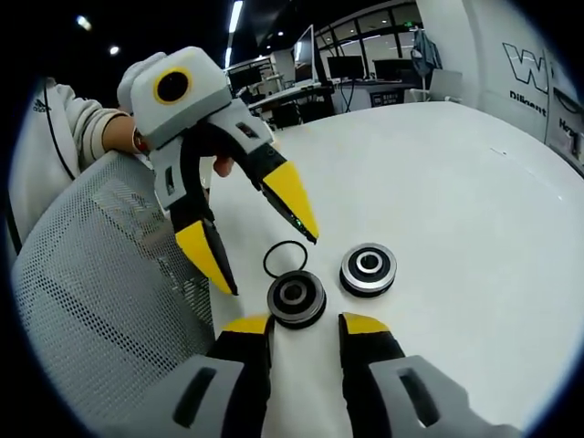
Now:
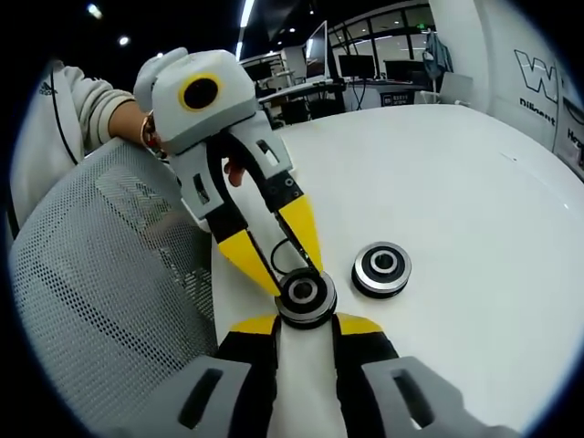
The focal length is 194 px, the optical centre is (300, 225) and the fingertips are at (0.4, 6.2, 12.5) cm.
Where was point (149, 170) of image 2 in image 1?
[144, 181]
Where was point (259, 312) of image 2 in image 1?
[252, 313]
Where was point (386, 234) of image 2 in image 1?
[373, 235]
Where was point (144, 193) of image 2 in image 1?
[140, 204]
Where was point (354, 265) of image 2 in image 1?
[341, 267]
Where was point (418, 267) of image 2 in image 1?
[404, 266]
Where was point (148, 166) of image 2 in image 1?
[143, 178]
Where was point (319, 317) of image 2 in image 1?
[309, 316]
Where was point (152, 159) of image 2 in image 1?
[146, 169]
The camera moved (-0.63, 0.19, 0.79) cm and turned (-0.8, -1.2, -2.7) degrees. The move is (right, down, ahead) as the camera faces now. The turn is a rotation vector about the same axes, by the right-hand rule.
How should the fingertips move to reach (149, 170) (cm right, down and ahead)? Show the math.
Match in image 1: (144, 181)
Lens distortion: too large to triangulate
Depth ≈ 18.9 cm
Right of the camera ≈ -19.8 cm
Down from the camera ≈ -7.2 cm
Offset = (right, down, depth) - fingertips = (-19.8, -7.2, 18.9) - (0.4, 6.2, 12.5) = (-20.2, -13.4, 6.4) cm
Between the fingers? no
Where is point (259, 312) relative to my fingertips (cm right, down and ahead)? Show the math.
Match in image 1: (252, 313)
Lens distortion: small
Corrected for the turn = (252, 313) rotated by (0.8, 1.2, 2.7) degrees = (253, 307)
Shift in x = 253 - 259 = -6 px, too small to triangulate
Depth ≈ 13.6 cm
Right of the camera ≈ -3.1 cm
Down from the camera ≈ 6.7 cm
Offset = (right, down, depth) - fingertips = (-3.1, 6.7, 13.6) - (0.4, 6.2, 12.5) = (-3.5, 0.5, 1.1) cm
Between the fingers? maybe
